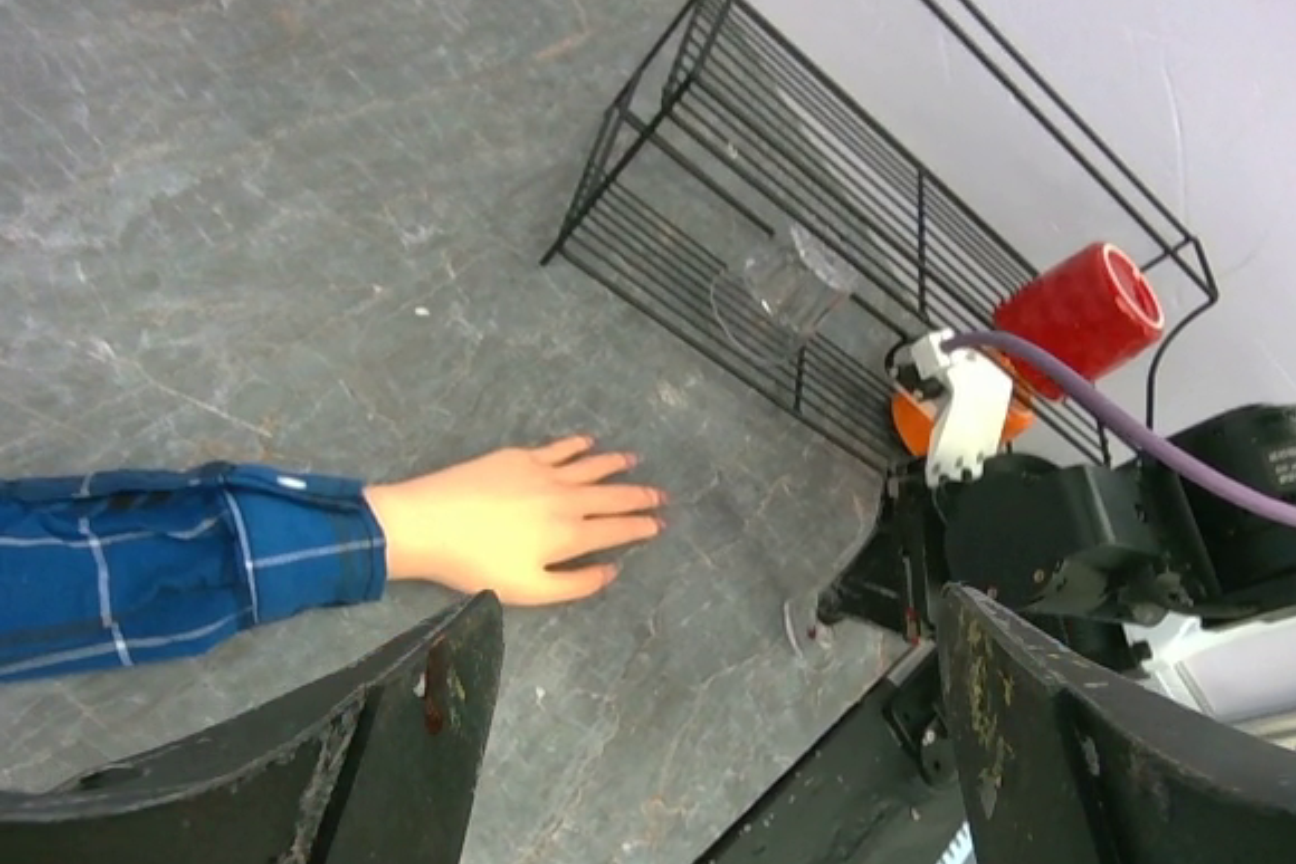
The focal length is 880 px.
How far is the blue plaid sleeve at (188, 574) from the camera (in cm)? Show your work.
Real span: about 7.4 cm
Opposite edges: (179, 474), (196, 652)
Span in pixels = sqrt((196 - 179)^2 + (652 - 474)^2) = 179 px
Distance = focal length * real span / span in pixels = 880 * 7.4 / 179 = 36.4 cm
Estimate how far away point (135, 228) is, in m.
0.434
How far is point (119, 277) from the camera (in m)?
0.420
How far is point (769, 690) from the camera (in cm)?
56.0
